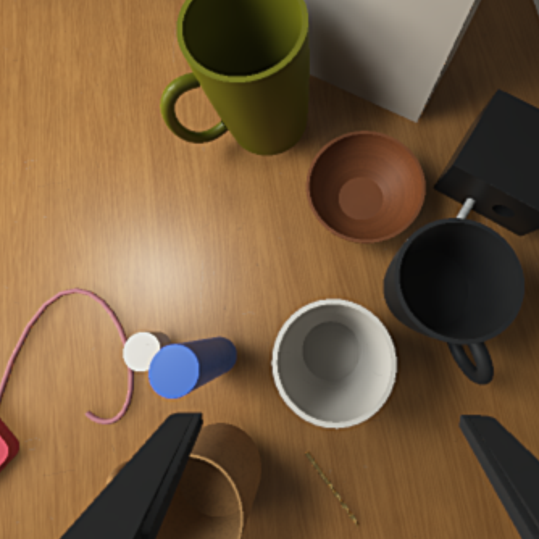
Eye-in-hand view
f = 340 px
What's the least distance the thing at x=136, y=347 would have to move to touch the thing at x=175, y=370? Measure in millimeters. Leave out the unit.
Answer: 25
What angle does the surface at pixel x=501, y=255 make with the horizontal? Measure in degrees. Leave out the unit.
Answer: 87
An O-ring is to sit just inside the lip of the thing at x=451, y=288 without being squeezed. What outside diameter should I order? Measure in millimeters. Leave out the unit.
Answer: 75
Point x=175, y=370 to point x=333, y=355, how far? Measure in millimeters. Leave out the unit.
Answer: 127
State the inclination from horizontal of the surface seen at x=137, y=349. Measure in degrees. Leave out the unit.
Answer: 0
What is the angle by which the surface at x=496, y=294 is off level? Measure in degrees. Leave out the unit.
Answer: 87
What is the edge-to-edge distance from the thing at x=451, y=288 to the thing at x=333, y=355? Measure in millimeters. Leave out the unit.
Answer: 17
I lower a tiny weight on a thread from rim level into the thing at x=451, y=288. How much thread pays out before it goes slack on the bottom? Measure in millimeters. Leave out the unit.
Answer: 68
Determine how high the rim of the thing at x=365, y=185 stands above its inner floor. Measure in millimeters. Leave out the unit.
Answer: 31
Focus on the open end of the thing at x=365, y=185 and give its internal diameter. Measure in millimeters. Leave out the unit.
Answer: 89
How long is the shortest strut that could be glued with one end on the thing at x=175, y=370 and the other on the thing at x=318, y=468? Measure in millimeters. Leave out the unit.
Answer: 88
